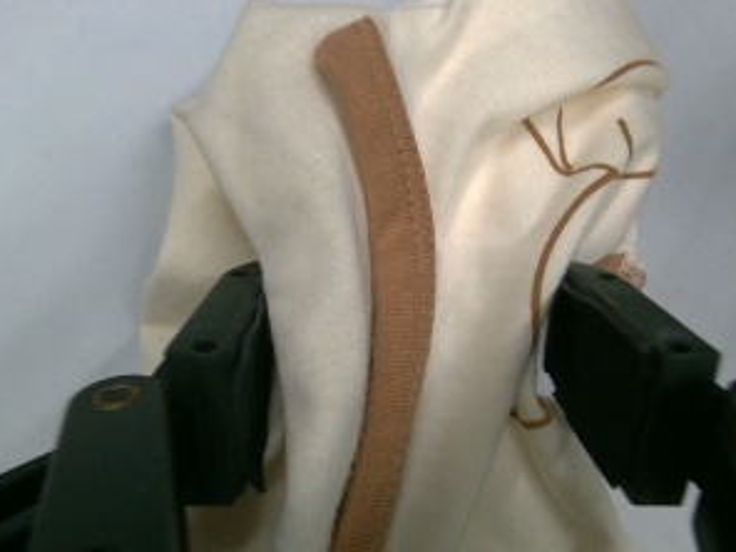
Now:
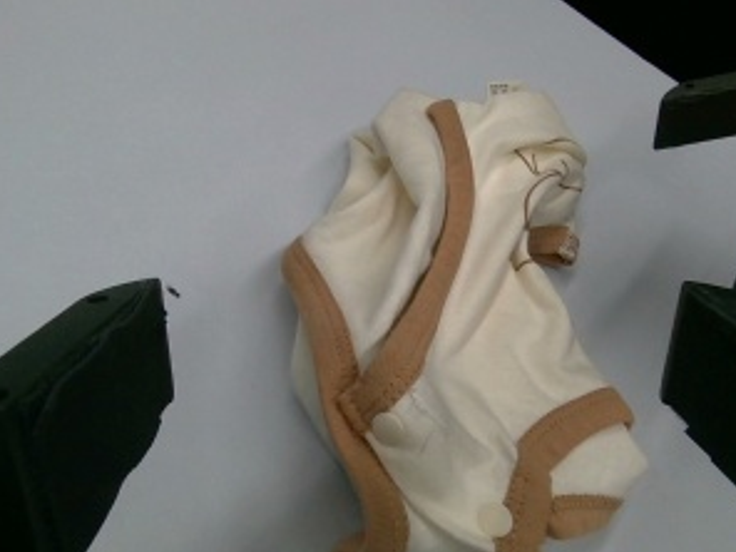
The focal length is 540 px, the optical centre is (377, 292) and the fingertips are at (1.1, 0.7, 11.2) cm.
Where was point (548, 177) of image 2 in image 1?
[594, 189]
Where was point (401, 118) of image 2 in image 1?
[258, 98]
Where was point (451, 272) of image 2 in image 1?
[376, 548]
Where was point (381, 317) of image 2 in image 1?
out of view
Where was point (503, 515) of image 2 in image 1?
out of view
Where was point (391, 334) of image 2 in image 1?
out of view
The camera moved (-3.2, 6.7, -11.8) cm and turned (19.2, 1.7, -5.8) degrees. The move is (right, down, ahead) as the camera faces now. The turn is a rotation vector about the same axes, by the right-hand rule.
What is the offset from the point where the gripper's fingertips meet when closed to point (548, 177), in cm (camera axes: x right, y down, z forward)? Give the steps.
Match in image 1: (594, 189)
Lens distortion: small
Corrected for the turn = (594, 189) rotated by (-19.2, -1.7, 5.8) degrees = (575, 393)
Parallax in y = 393 − 177 = 216 px
Pixels from centre = 393 − 292 = 101 px
Depth = (focal length × move down − pixels from centre × move ahead) ÷ parallax = (540 × 6.7 − 101 × (-11.8)) ÷ 216 = (3618 − (-1191.8)) ÷ 216 = 4809.8 ÷ 216 = 22.3 cm
Right of the camera = (x − centre x) × depth ÷ focal length = (548 − 377) × 22.3 ÷ 540 = 7.1 cm
Down from the camera = (y − centre y) × depth ÷ focal length = (177 − 292) × 22.3 ÷ 540 = -4.7 cm
From the fingertips = (right, down, depth) − fingertips = (7.1, -4.7, 22.3) − (1.1, 0.7, 11.2) = (6.0, -5.4, 11.1) cm
Between the fingers? no
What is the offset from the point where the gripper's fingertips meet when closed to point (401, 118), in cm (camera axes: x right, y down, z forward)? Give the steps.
Match in image 1: (258, 98)
Lens distortion: small
Corrected for the turn = (258, 98) rotated by (-19.2, -1.7, 5.8) degrees = (259, 275)
Parallax in y = 275 − 118 = 157 px
Pixels from centre = 275 − 292 = -17 px
Depth = (focal length × move down − pixels from centre × move ahead) ÷ parallax = (540 × 6.7 − (-17) × (-11.8)) ÷ 157 = (3618 − 200.6) ÷ 157 = 3417.4 ÷ 157 = 21.8 cm
Right of the camera = (x − centre x) × depth ÷ focal length = (401 − 377) × 21.8 ÷ 540 = 1.0 cm
Down from the camera = (y − centre y) × depth ÷ focal length = (118 − 292) × 21.8 ÷ 540 = -7.0 cm
From the fingertips = (right, down, depth) − fingertips = (1.0, -7.0, 21.8) − (1.1, 0.7, 11.2) = (-0.1, -7.7, 10.6) cm
Between the fingers? no
